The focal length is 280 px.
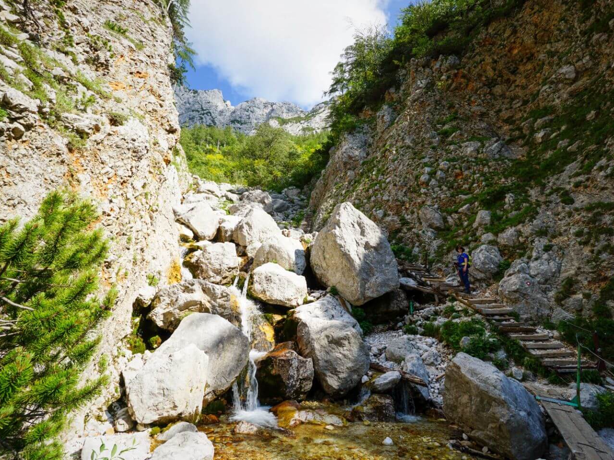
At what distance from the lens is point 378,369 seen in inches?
368

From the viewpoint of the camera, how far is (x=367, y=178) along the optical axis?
75.3 feet

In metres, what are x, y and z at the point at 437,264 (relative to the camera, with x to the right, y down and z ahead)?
(7.17, 1.92, 15.30)

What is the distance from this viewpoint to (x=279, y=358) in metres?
8.52

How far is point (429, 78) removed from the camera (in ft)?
72.3

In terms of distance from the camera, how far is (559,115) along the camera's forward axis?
46.8 ft

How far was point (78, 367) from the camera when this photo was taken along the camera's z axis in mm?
3113

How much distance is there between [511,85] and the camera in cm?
1831

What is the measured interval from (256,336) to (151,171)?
6.91 metres

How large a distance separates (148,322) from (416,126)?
69.8 ft

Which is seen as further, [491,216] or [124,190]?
[491,216]

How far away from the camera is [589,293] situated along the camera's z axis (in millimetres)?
8731

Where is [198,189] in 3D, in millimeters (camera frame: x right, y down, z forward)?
(-9900, -3646, 25278)

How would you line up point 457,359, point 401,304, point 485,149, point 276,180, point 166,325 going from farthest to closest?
point 276,180 → point 485,149 → point 401,304 → point 166,325 → point 457,359

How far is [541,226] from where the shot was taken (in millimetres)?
11503

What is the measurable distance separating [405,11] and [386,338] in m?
29.9

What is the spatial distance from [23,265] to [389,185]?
65.0 feet

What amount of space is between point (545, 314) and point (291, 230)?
12528 millimetres

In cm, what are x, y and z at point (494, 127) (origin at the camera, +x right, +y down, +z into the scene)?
(1233, -673, 1822)

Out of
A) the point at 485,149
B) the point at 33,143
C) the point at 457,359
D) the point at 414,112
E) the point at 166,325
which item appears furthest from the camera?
the point at 414,112

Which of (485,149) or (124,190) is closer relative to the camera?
(124,190)

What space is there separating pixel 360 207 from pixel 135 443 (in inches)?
739

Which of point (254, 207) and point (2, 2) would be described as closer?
point (2, 2)
